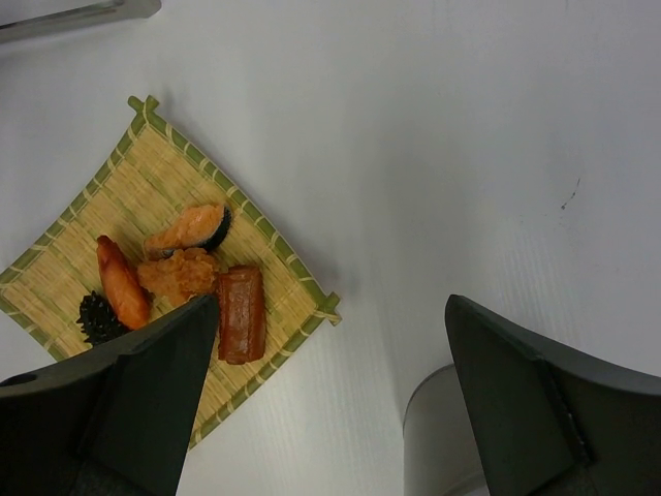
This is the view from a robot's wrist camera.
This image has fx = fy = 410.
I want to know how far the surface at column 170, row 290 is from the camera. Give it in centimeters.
27.8
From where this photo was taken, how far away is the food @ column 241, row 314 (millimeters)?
291
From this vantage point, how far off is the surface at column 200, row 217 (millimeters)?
299
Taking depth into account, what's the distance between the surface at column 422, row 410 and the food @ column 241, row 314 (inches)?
5.5
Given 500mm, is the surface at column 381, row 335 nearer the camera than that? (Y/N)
Y
